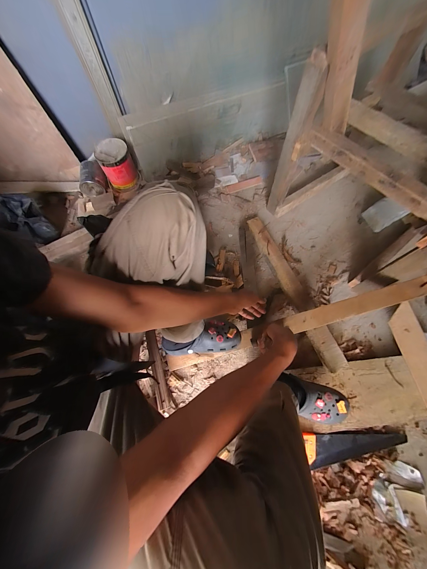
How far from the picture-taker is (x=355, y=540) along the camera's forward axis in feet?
1.831

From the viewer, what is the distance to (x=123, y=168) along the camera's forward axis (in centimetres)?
96.5

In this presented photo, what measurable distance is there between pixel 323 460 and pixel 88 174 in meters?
1.415

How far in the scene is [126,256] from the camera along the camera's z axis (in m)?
0.339

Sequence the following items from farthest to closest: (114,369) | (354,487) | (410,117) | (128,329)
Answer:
(410,117) → (354,487) → (114,369) → (128,329)

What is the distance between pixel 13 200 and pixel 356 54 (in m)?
1.150

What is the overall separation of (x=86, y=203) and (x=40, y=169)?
23.9 cm

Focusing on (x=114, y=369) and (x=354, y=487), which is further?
(x=354, y=487)

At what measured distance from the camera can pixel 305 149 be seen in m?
0.687

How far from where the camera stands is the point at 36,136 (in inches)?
33.51

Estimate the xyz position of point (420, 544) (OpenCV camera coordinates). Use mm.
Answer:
(565, 709, 553)

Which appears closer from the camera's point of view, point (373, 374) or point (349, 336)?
point (373, 374)

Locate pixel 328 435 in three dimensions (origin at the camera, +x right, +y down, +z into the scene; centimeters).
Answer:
(35.2, 46.0, 61.9)

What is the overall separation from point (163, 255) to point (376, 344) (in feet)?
2.761

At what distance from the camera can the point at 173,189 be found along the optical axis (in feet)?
1.048

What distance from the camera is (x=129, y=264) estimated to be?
0.349 metres

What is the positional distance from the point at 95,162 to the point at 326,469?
1.504 meters

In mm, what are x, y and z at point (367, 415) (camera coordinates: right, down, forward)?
(484, 410, 637)

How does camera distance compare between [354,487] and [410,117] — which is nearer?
[354,487]

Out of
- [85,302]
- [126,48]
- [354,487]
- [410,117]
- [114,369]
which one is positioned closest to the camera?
[85,302]

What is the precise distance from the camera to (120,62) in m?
0.895

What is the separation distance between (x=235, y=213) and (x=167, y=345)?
69.4cm

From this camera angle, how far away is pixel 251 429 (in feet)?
1.251
